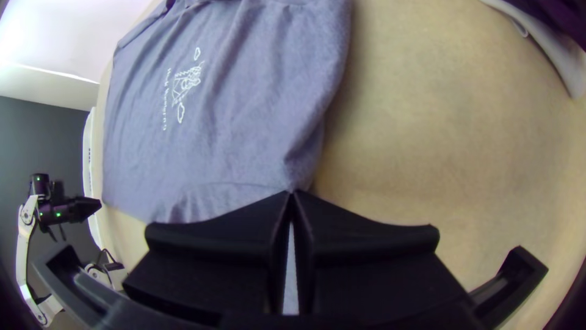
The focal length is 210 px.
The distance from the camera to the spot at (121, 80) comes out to 33.6 centimeters.
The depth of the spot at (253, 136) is 14.4 centimeters.
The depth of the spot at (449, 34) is 9.6 centimeters.
